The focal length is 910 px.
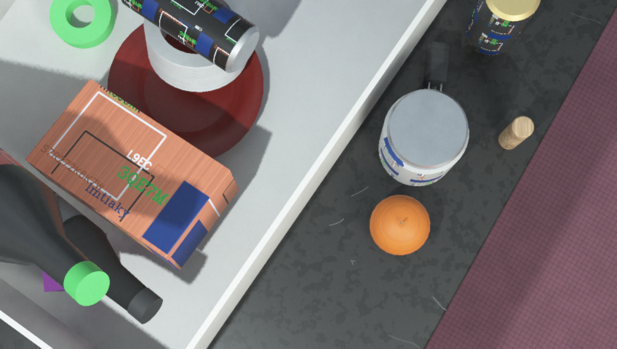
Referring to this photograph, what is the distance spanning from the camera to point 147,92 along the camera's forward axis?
981 mm

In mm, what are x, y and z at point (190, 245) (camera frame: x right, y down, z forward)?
(-116, 70, 888)

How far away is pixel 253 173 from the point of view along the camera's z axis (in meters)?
0.970

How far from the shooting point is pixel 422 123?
2.760 feet

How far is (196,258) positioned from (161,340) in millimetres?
93

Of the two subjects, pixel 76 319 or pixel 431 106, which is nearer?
pixel 431 106

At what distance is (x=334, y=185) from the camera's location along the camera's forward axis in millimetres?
968

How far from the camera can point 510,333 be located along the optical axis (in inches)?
66.96

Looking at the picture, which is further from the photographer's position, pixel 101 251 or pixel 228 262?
pixel 228 262

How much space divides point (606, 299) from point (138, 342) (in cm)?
105.4

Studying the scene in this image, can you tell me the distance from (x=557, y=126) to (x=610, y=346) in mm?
425

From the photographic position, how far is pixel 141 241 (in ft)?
2.833

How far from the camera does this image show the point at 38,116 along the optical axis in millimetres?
986

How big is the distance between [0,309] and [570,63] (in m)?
0.634

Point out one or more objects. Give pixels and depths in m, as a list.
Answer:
- can (498, 23): 0.867 m
- box (134, 173): 0.874 m
- jar (423, 137): 0.840 m

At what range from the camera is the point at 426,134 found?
33.07 inches

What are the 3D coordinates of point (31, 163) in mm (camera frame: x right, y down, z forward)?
(-271, -11, 885)

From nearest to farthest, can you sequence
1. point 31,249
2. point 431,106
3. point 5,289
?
point 31,249
point 431,106
point 5,289
